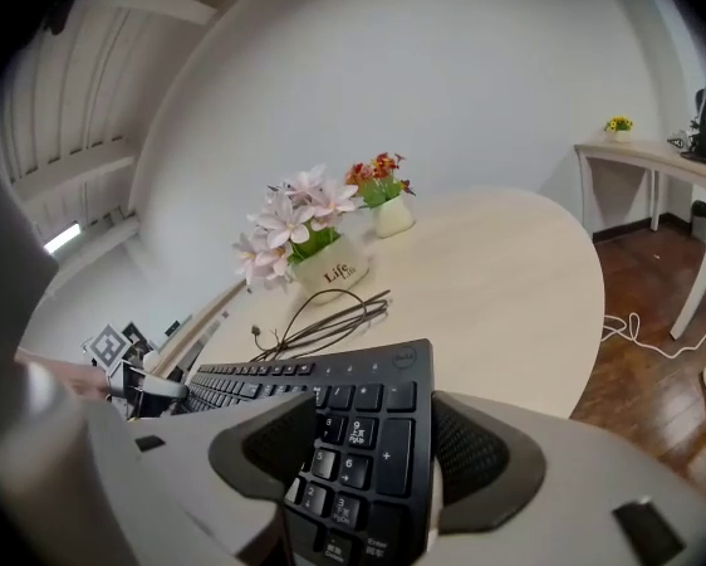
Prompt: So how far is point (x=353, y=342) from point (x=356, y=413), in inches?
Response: 4.6in

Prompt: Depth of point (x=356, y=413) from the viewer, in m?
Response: 0.083m

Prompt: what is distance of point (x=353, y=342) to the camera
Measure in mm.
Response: 200mm

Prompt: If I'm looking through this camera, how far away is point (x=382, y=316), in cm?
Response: 21.3cm

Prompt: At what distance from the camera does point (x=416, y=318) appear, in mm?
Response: 180mm

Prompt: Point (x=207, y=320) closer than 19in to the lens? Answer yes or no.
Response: No

